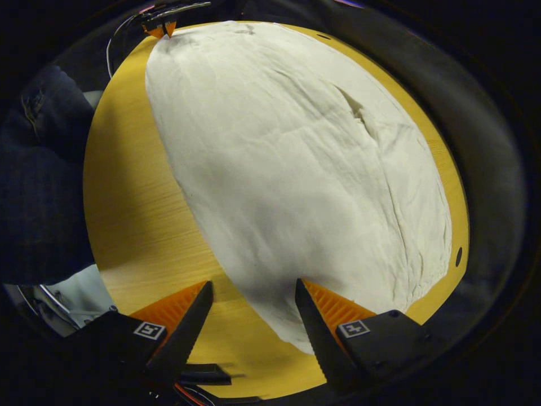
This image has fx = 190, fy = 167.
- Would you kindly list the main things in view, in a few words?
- White cloth, yellowish table, orange-and-black gripper fingers, dark blue fabric
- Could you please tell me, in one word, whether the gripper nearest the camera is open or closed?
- Open
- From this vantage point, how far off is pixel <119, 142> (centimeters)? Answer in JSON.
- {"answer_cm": 13.3}
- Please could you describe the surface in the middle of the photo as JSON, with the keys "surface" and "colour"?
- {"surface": "wood-look tabletop", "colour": "yellow"}
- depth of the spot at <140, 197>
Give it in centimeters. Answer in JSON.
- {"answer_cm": 13.6}
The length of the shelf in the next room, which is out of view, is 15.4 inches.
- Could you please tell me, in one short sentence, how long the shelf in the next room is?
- The shelf in the next room is 15.4 inches long.
